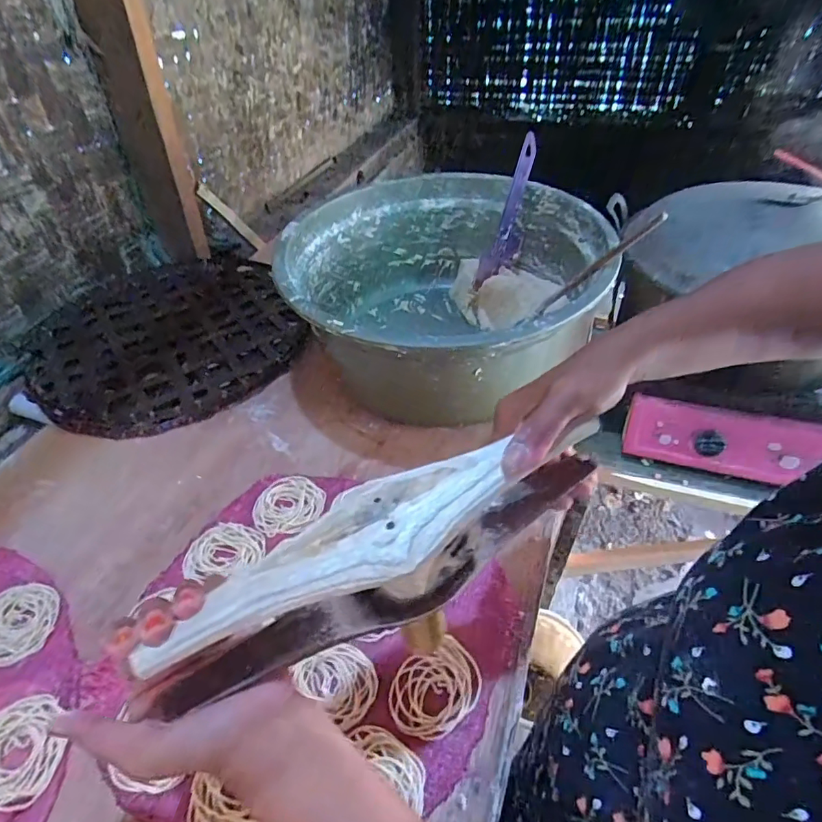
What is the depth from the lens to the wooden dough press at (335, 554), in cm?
31.5
